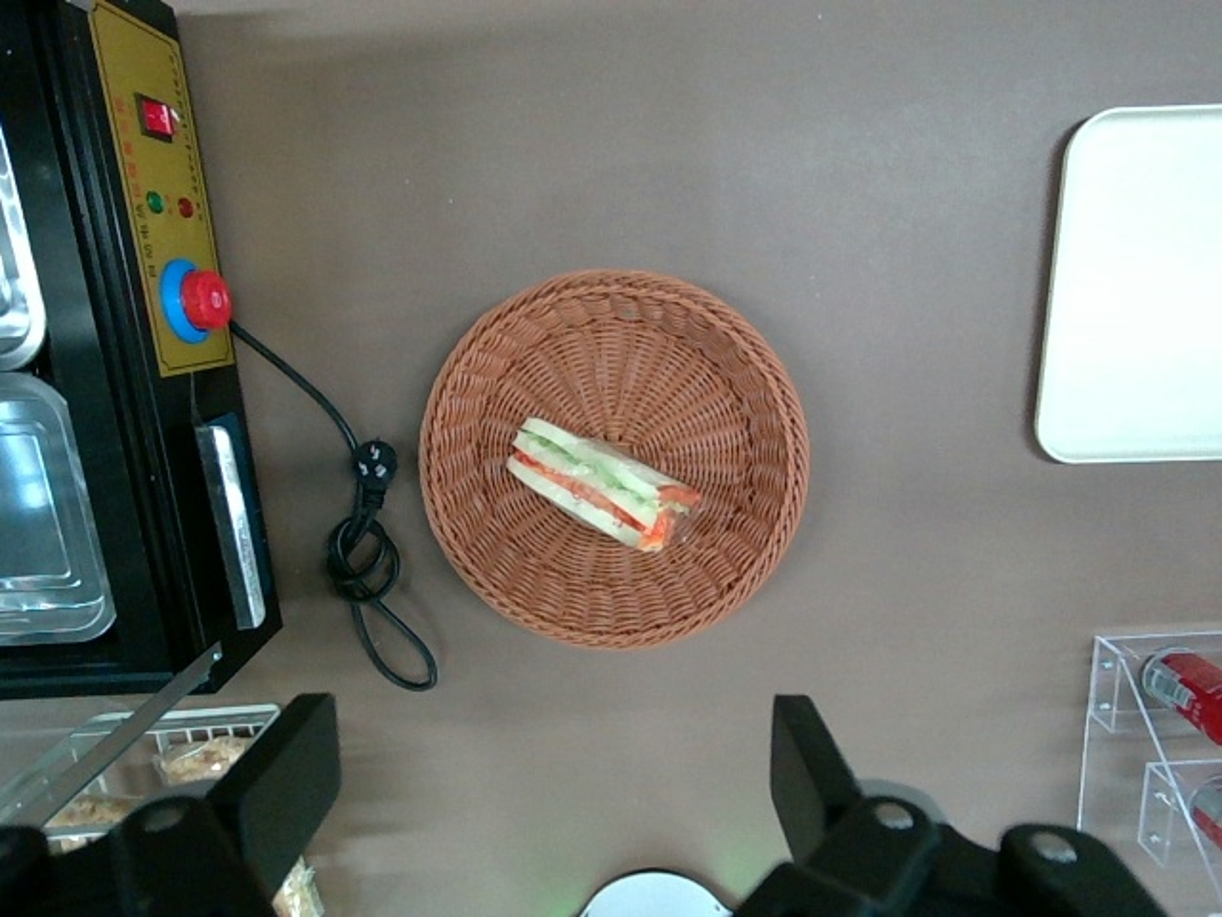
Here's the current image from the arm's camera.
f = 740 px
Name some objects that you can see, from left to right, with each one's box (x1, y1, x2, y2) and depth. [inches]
clear plastic container: [0, 373, 115, 646]; 20.8 in
black toaster oven: [0, 0, 281, 697]; 19.2 in
packaged bread: [155, 736, 325, 917]; 25.7 in
round wicker basket: [420, 271, 810, 650]; 22.7 in
wrapped sandwich: [506, 418, 701, 552]; 19.5 in
white rectangular tray: [1035, 105, 1222, 462]; 22.8 in
clear acrylic rack: [1077, 632, 1222, 917]; 26.3 in

